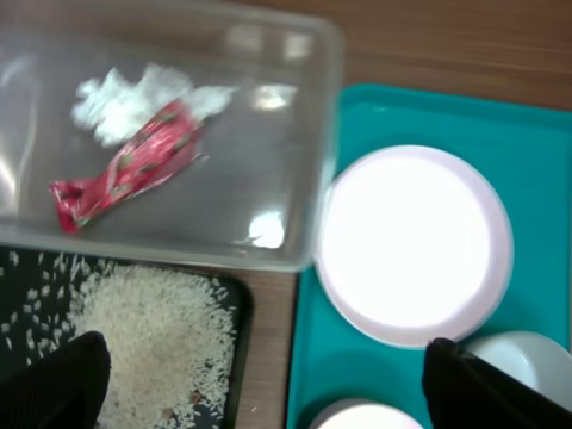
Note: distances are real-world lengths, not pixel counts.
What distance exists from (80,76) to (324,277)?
0.296 meters

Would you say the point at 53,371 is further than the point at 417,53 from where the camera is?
No

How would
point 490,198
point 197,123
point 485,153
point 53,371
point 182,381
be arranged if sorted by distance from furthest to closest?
point 485,153 > point 490,198 > point 182,381 > point 197,123 > point 53,371

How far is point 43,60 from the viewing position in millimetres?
350

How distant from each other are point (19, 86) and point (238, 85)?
205mm

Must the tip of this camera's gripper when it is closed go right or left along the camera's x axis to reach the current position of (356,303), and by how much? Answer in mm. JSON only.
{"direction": "right", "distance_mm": 72}

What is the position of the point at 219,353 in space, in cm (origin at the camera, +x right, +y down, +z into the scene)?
(-6.2, 12.9, 35.5)

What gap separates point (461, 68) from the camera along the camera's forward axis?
40.9 cm

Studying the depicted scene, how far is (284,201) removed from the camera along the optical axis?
37.2 centimetres

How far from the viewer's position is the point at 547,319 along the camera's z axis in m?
0.398

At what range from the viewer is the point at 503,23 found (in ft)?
1.370

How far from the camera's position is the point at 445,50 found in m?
0.408

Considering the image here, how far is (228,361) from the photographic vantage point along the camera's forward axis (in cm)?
35.6

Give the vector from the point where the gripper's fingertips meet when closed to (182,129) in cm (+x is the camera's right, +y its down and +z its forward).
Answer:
(-8.1, -10.5, 22.5)

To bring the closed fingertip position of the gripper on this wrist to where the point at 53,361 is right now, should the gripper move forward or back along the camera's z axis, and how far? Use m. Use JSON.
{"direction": "back", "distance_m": 0.023}

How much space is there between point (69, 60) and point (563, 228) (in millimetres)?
515

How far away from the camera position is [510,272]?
1.302ft

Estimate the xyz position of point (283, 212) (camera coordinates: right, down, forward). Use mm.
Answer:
(-3, -2, 371)

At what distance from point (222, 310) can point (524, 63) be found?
403 mm

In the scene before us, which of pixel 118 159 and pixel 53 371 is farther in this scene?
pixel 118 159

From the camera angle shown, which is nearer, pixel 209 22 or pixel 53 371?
pixel 53 371

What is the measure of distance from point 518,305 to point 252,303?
0.267 metres

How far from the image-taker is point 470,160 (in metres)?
0.399

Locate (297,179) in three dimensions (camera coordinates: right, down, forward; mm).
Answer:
(10, -34, 372)

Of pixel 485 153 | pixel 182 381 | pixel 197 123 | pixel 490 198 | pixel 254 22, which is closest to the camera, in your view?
pixel 254 22

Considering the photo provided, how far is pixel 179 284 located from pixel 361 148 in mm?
219

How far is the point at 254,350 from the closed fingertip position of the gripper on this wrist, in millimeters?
284
